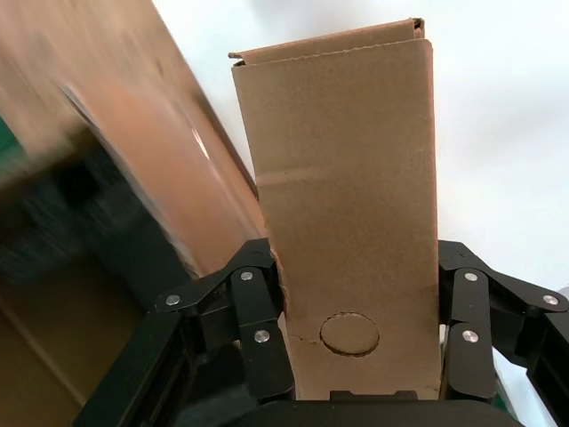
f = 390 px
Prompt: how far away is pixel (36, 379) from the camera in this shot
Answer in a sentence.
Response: In camera coordinates, pixel (36, 379) has a depth of 45 cm.

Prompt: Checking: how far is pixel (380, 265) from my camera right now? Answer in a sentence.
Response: Pixel (380, 265) has a depth from the camera of 12 cm.

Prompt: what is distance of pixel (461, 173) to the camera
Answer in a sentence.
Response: Seen from the camera, pixel (461, 173) lies at a depth of 42 cm.

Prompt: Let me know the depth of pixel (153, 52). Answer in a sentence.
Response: Pixel (153, 52) has a depth from the camera of 40 cm.

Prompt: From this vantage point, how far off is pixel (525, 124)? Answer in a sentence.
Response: The distance between the camera and pixel (525, 124) comes out to 40 cm.

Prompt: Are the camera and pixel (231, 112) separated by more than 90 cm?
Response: no

